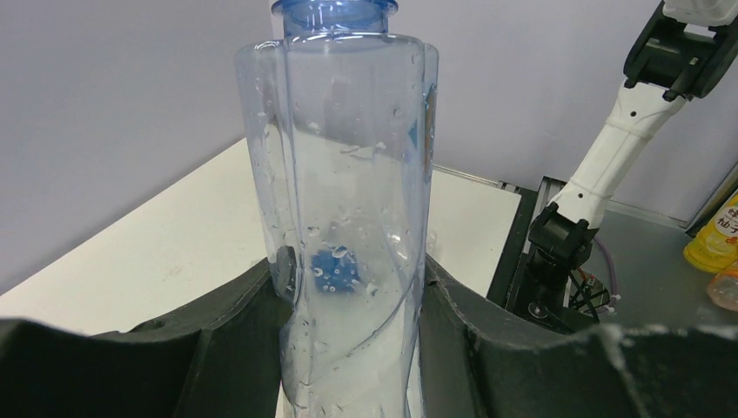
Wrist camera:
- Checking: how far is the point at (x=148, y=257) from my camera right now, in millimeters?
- Around 676 mm
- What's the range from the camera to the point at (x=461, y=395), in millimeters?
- Around 71 mm
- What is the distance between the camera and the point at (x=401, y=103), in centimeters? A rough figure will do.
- Around 9 cm
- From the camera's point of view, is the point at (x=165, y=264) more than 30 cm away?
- Yes
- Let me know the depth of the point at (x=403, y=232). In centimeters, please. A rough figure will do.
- Around 10 cm
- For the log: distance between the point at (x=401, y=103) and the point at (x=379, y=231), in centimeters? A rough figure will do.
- Around 3 cm
